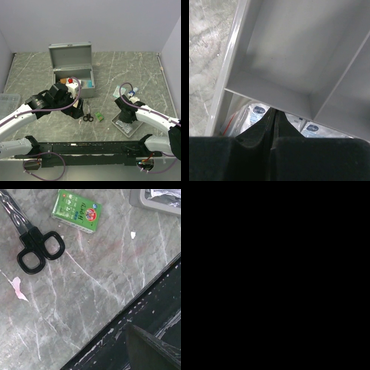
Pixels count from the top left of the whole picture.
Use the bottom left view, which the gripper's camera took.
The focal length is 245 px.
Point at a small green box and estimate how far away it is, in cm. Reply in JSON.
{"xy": [74, 211], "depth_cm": 29.0}
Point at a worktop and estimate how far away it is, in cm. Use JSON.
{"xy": [81, 294], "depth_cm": 33.0}
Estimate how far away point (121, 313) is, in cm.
35.8
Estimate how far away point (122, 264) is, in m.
0.344
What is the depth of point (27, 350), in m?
0.317
